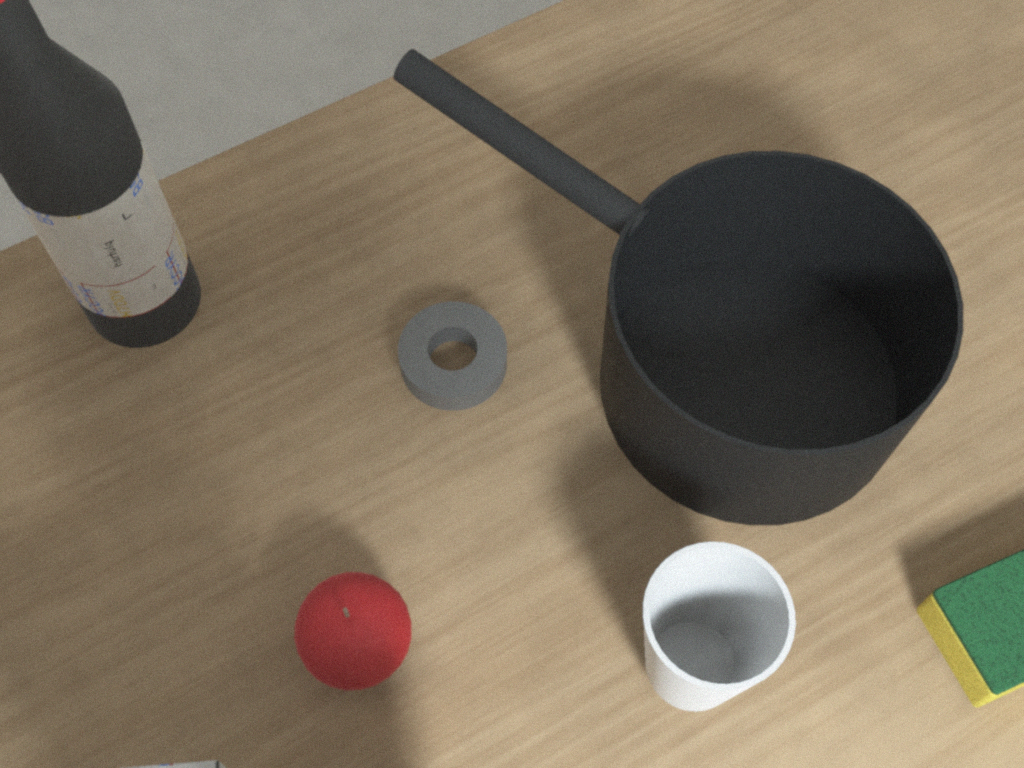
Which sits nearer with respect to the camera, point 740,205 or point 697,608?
point 697,608

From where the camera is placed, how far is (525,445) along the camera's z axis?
78.1 cm

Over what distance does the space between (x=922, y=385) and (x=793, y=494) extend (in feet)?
0.353

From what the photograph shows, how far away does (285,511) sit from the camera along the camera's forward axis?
0.760 metres

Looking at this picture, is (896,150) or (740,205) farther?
(896,150)

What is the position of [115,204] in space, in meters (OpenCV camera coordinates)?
(-0.220, -0.099, 0.685)

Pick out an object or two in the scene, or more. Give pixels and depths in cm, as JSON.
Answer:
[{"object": "cup", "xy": [714, 624], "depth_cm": 71.9}, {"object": "pot", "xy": [750, 317], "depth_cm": 82.0}]

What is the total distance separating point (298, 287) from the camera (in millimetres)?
833

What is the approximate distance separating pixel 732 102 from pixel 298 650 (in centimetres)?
50.3

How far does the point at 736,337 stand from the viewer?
81.3 centimetres

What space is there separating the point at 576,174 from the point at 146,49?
127.1 cm

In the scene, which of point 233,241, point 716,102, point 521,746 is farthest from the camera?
point 716,102

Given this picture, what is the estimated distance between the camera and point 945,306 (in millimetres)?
714

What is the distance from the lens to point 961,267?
843mm

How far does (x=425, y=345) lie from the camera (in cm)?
79.2

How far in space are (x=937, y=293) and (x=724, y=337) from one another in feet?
0.467

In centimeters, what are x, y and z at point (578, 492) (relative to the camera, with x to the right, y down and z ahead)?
(4.1, 6.7, 76.7)

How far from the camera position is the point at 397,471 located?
2.534 feet
